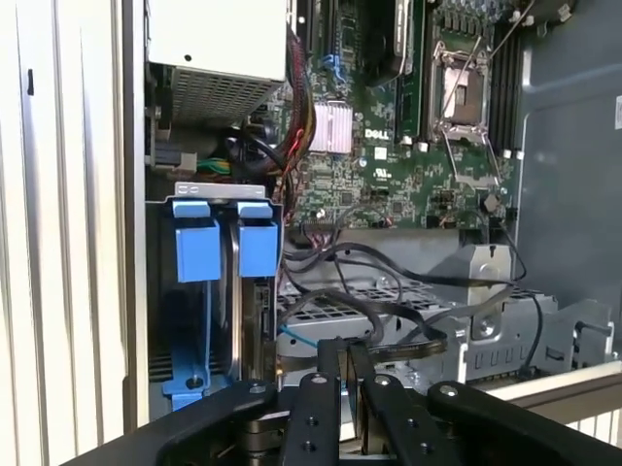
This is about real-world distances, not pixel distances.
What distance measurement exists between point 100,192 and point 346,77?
0.24 metres

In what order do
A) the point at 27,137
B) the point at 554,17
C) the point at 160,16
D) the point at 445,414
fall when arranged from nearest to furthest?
the point at 445,414, the point at 160,16, the point at 27,137, the point at 554,17

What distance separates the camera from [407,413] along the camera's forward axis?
9.7 centimetres

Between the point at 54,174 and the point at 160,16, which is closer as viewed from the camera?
the point at 160,16

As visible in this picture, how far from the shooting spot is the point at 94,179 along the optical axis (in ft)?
1.01

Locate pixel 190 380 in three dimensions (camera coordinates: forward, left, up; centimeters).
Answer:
(22.2, 6.9, -8.2)

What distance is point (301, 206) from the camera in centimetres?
34.9

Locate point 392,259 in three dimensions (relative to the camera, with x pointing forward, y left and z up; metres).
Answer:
(0.397, -0.084, -0.022)

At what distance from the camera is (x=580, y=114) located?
1.285 feet

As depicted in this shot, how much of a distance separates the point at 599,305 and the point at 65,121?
18.16 inches

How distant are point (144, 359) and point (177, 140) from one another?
188 mm

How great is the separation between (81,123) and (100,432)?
0.846 ft

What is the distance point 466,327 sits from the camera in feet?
0.84

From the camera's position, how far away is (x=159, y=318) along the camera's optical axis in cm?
32.0

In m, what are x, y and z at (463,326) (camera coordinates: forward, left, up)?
(0.258, -0.103, -0.060)

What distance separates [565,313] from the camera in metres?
0.35

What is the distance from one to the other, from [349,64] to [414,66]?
60mm

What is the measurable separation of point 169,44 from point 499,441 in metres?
0.19

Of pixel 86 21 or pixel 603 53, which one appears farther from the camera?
pixel 603 53

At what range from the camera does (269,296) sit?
0.21 m

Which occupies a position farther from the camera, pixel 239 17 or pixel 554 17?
pixel 554 17

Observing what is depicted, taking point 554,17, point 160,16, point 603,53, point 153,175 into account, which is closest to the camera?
point 160,16

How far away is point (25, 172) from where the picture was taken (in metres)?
0.29
